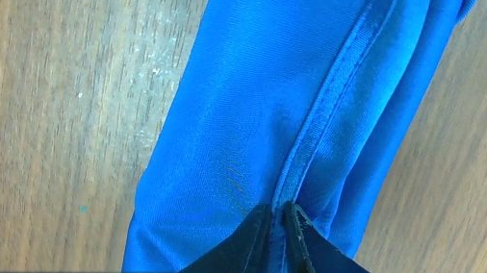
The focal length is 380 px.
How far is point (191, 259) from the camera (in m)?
0.15
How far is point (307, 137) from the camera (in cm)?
13.5
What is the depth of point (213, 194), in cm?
14.5
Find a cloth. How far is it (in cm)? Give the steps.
Position in the image: (327, 25)
Opposite edges: (190, 56), (404, 132)
Size in pixels = √((404 - 190)² + (132 - 56)²) = 227 px
Real size ≈ 8.2 cm
Depth = focal length · real size / size in pixels = 380 · 8.2 / 227 = 13.7 cm
